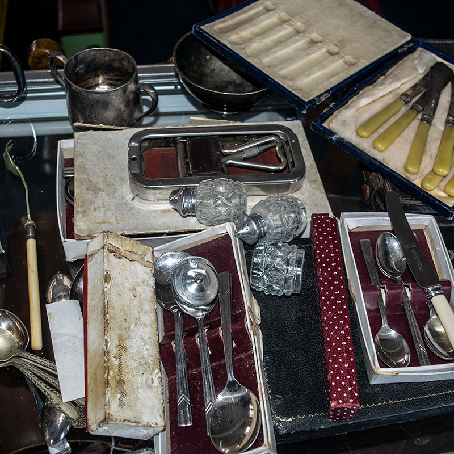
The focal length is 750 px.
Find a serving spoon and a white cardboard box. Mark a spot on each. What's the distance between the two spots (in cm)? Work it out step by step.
Serving spoon: pixel (235, 396), depth ≈ 57.1 cm
White cardboard box: pixel (360, 306), depth ≈ 62.5 cm
Gap across the image ≈ 12.2 cm
Depth gap = 62.5 − 57.1 = 5.4 cm
Total distance = √(gap across the image² + depth gap²) = √(12.2² + 5.4²) = 13.3 cm
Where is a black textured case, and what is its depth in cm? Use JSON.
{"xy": [307, 370], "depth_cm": 61.9}
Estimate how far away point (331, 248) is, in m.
0.648
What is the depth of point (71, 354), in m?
0.598
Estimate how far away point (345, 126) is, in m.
0.734
